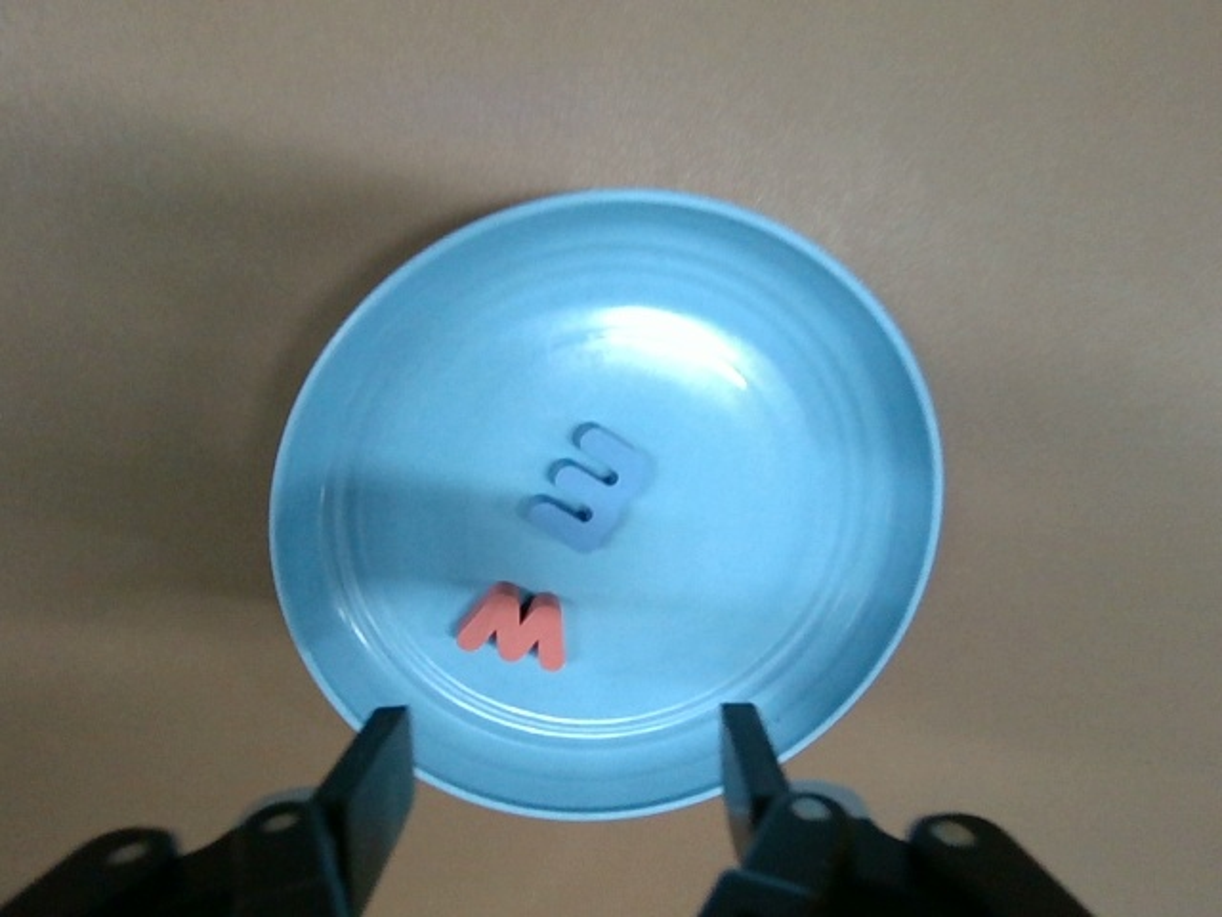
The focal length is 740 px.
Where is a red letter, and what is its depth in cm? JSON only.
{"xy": [499, 619], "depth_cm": 23.3}
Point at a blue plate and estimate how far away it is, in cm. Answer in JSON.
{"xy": [625, 409], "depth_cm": 22.5}
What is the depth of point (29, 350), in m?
0.20
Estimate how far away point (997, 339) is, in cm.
23.9
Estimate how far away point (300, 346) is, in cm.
21.0
